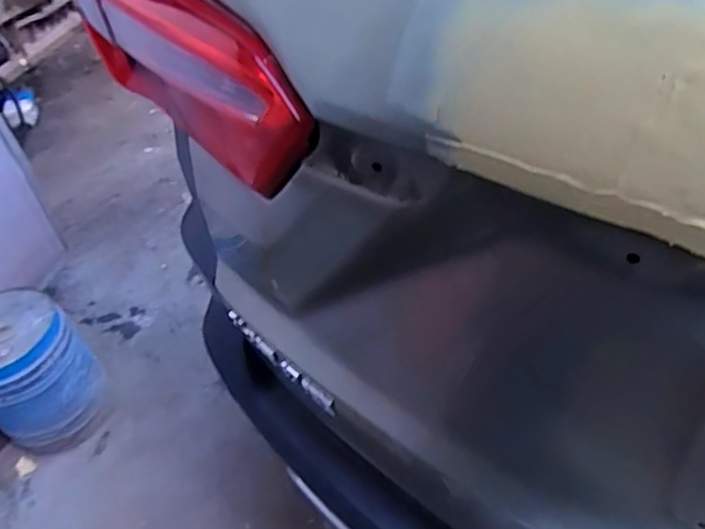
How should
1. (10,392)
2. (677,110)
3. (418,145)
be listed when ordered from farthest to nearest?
1. (10,392)
2. (418,145)
3. (677,110)

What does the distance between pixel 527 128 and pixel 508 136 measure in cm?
1.1

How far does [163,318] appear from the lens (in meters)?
1.697

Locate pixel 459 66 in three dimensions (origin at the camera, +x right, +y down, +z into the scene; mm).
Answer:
(52, -96, 285)

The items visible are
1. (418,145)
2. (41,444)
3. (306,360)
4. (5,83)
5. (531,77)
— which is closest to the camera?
(531,77)

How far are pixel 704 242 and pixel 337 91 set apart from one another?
0.214 m

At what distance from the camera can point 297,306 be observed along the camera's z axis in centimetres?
55.9

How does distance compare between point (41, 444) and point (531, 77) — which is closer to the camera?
point (531, 77)

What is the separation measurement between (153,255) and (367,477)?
55.44 inches

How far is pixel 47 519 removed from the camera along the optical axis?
1.378 metres

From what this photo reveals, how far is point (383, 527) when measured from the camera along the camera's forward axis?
64.5cm

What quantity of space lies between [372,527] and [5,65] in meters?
1.910

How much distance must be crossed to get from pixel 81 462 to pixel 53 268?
1.600 ft

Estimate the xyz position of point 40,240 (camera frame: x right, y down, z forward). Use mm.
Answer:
(-769, -59, 1482)

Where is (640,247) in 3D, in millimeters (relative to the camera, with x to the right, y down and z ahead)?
(146, -9, 296)

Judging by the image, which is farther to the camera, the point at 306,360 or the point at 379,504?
the point at 379,504

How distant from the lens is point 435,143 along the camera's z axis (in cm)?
30.7

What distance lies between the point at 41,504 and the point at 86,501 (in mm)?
103

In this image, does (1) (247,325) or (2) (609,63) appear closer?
(2) (609,63)

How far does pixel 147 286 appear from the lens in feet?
5.874

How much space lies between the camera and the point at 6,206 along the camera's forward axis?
1.379m

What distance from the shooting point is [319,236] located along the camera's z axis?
18.44 inches

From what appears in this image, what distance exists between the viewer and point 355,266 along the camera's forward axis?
0.463 meters
